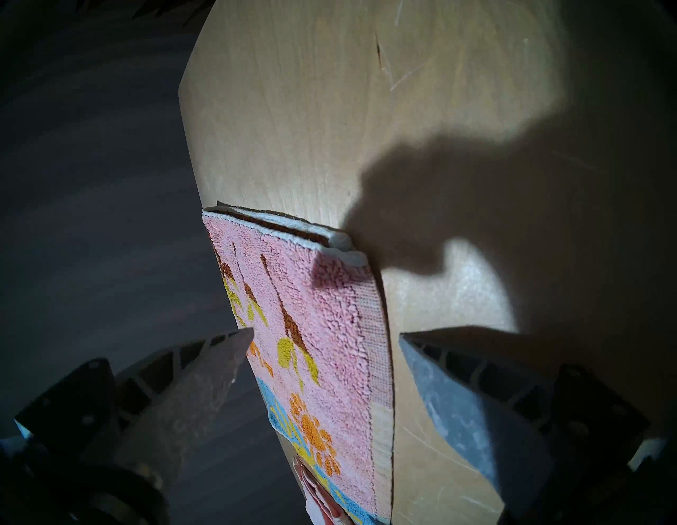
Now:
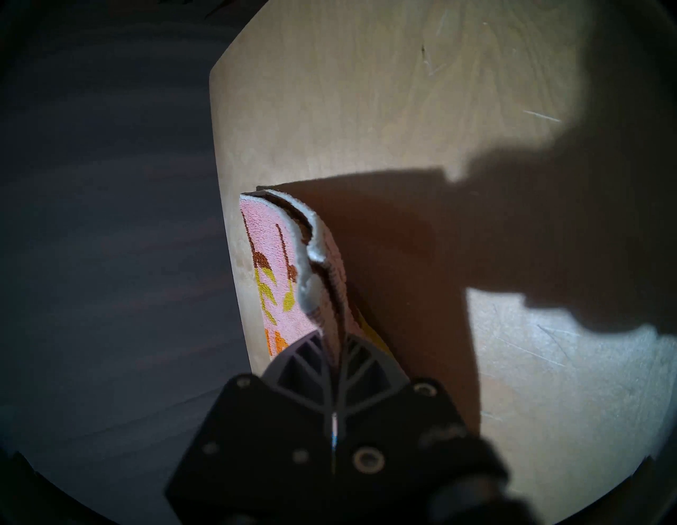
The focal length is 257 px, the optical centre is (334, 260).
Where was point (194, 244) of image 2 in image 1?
[197, 261]
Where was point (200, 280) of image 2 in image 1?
[206, 295]
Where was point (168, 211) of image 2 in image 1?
[167, 231]
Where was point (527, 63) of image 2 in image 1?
[547, 62]
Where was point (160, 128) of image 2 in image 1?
[148, 148]
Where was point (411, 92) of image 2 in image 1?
[369, 116]
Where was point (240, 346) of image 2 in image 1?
hidden
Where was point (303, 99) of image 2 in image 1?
[255, 125]
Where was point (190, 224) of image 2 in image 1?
[190, 241]
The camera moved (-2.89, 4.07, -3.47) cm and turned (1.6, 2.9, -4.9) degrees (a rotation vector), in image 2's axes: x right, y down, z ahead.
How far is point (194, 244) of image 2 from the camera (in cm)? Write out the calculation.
In image 1: (197, 261)
Lens distortion: small
Corrected for the turn = (197, 261) rotated by (-1.6, -2.9, 4.9) degrees = (180, 256)
Disparity in x = 180 - 194 = -14 px
Pixels from centre = 180 - 334 = -154 px
Depth = (focal length · move right - pixels from centre · move ahead) / disparity = (257 · (-2.89) - (-154) · (-3.47)) / (-14) = (-742.73 - 534.38) / (-14) = -1277.11 / (-14) = 91.2 cm
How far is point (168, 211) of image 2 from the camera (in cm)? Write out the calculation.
In image 1: (167, 231)
Lens distortion: too large to triangulate
Depth ≈ 82.4 cm
